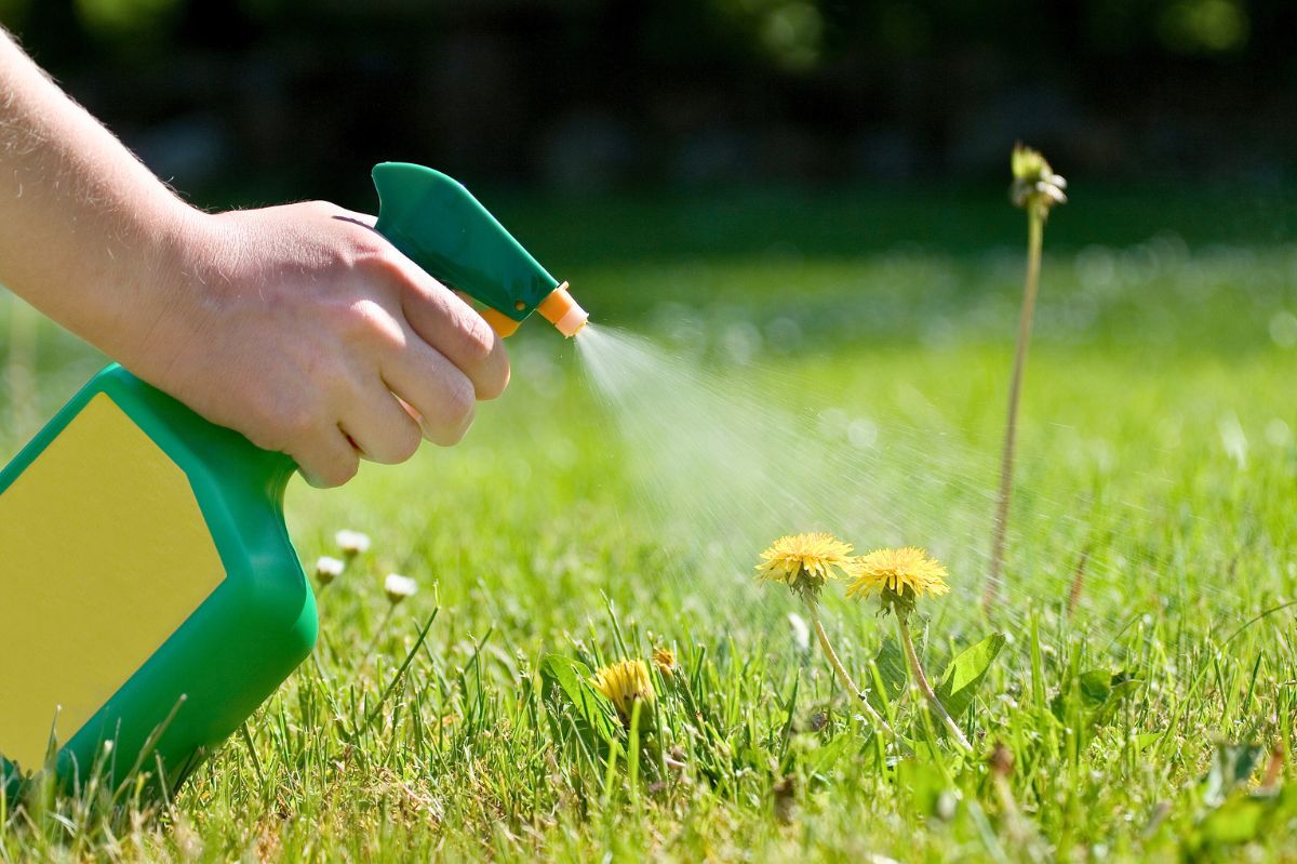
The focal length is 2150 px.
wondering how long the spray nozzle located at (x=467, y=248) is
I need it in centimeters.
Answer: 8.7
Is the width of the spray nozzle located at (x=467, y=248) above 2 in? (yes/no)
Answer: No
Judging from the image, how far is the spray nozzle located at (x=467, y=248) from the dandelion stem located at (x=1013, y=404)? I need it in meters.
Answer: 0.222
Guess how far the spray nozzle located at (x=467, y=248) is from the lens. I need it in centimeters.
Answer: 73.0
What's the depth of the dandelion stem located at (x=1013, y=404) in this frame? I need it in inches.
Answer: 32.0
